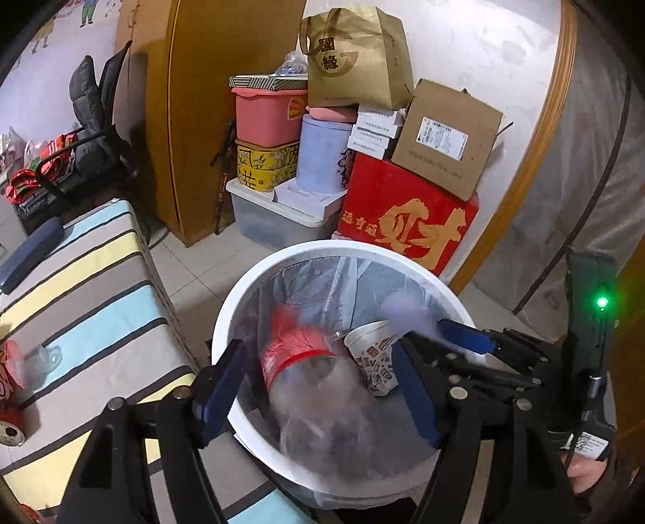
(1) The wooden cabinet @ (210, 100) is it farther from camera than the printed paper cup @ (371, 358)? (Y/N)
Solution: Y.
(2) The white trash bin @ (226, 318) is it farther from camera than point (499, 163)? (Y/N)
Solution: N.
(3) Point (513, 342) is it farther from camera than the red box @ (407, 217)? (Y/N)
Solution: N.
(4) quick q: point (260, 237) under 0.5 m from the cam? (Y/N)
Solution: N.
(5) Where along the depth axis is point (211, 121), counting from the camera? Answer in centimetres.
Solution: Estimated at 65.3 cm.
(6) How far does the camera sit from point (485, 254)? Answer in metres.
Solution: Close to 0.754 m.
